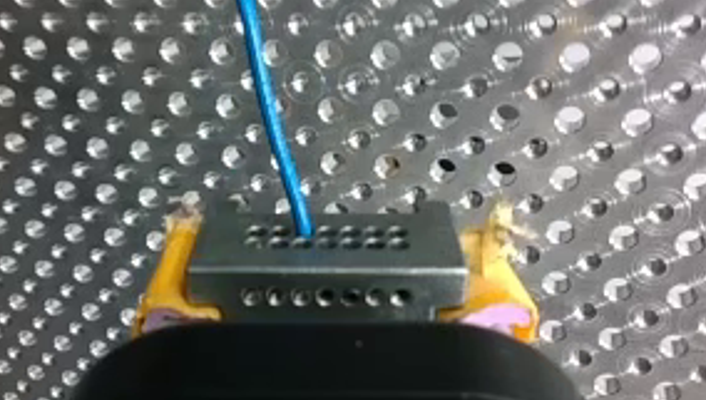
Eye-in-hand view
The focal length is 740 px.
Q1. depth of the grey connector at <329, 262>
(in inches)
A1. About 4.5 inches.

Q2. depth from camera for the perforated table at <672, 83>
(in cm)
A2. Roughly 23.0 centimetres from the viewpoint.

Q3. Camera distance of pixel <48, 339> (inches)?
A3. It's about 13.8 inches away.

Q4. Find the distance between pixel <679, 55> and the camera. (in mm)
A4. Maybe 226 millimetres.

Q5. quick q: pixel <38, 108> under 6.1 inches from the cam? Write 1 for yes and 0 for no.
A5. 0

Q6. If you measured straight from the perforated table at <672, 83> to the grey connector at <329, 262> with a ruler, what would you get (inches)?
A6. About 6.3 inches, straight-line.

